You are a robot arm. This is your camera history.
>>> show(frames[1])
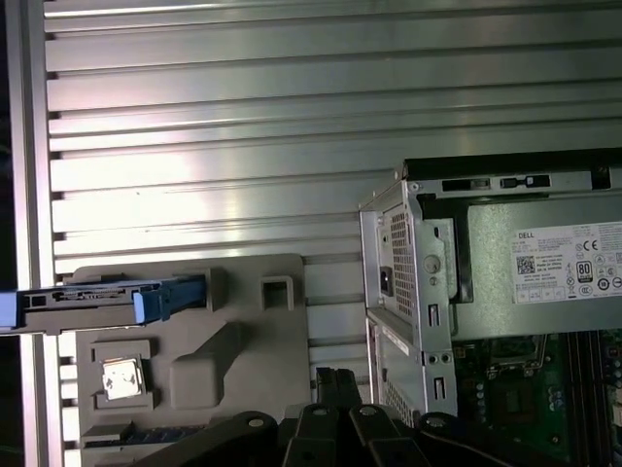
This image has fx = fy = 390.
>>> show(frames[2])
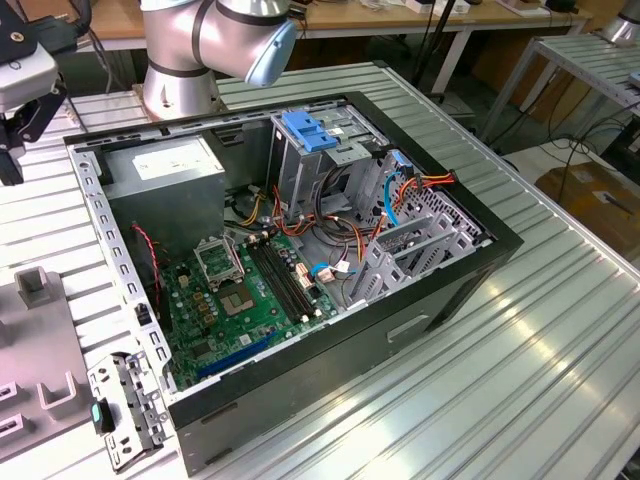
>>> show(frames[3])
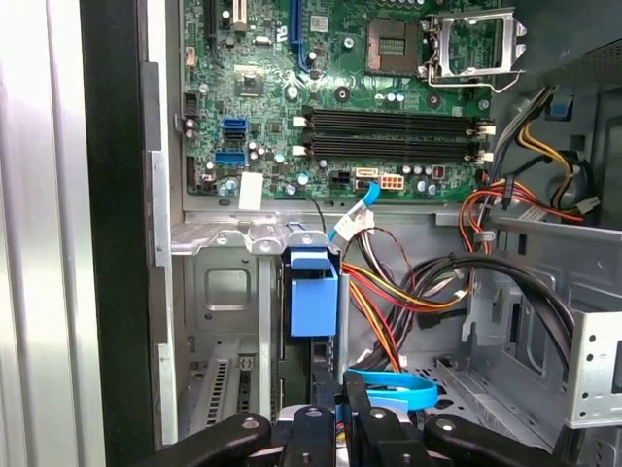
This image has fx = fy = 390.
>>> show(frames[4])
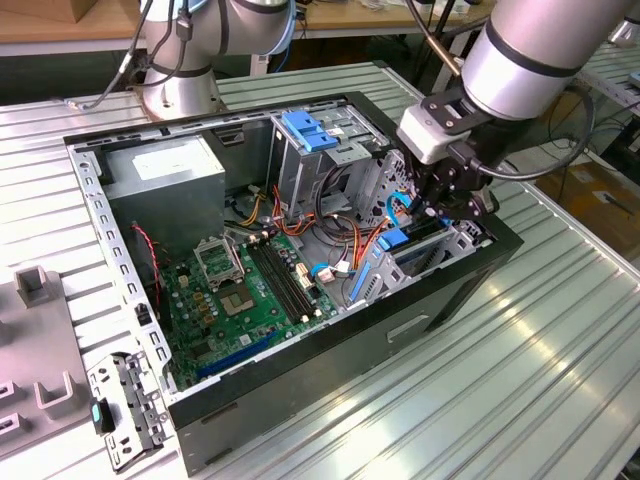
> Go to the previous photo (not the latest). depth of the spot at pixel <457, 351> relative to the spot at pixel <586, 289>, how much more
135 millimetres.
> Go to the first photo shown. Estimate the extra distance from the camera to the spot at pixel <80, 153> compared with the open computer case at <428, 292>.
171 millimetres.
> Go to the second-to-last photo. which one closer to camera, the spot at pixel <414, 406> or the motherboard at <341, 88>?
The spot at pixel <414, 406>.
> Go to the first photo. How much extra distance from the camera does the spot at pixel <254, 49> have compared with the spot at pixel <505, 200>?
162 millimetres.
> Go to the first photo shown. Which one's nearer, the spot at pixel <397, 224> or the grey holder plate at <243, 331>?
The spot at pixel <397, 224>.
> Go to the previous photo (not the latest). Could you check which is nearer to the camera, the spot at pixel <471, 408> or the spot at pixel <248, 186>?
The spot at pixel <248, 186>.
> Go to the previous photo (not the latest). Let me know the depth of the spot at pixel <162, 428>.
160 millimetres.
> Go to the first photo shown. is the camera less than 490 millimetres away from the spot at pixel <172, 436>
Yes.
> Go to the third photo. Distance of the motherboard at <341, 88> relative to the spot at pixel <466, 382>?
264 millimetres.
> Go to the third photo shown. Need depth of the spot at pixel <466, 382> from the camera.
324 millimetres.
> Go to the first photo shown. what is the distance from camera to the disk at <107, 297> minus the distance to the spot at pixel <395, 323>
-65 millimetres.
